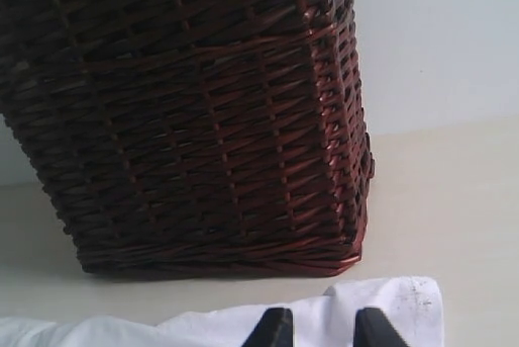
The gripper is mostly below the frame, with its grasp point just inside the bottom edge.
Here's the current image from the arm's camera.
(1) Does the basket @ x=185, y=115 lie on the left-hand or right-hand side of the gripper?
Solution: left
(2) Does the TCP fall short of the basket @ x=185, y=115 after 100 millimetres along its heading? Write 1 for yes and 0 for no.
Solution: 1
